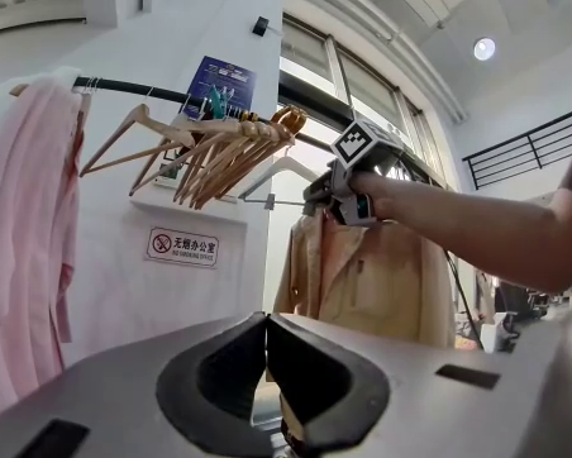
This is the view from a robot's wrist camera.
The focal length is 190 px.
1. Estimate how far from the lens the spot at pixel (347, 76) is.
90.9 inches
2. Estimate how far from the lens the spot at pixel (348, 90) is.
73.5 inches
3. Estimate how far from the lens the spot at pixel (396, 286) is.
15.0 inches
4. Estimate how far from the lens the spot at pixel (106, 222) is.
19.4 inches
